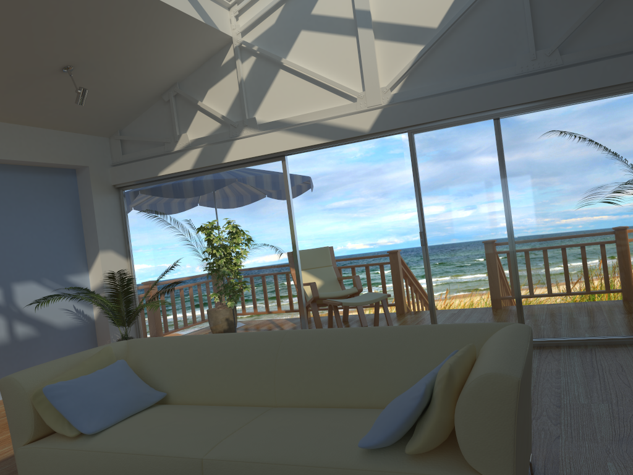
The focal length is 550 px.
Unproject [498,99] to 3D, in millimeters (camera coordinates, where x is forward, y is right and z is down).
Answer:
(4521, 1501, -1139)

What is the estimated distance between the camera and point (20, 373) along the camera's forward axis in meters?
2.71

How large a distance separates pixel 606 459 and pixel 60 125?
18.0 ft

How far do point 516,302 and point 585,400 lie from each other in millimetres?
1494

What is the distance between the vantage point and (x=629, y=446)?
2.53 m

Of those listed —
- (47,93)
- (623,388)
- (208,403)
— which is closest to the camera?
(208,403)

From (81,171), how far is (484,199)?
4279 mm

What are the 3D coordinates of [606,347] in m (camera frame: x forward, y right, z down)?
(4.27, 2.26, 0.85)

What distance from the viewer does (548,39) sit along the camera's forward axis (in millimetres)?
4435

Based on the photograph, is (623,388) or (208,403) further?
(623,388)

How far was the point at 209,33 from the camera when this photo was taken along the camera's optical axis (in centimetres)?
535

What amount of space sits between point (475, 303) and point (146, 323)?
373 centimetres

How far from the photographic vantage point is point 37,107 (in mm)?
5160

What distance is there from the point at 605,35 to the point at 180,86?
4078 mm

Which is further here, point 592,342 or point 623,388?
point 592,342

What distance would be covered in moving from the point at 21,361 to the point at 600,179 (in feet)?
17.7

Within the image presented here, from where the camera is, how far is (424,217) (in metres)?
4.90

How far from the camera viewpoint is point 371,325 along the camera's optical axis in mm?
6537

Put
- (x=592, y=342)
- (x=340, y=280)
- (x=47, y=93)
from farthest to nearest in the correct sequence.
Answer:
(x=340, y=280) > (x=47, y=93) > (x=592, y=342)

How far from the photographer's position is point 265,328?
18.7ft

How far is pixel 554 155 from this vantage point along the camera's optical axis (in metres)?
4.44

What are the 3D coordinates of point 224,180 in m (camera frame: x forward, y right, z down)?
(5.81, -0.98, -0.61)

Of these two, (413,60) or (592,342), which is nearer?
(592,342)
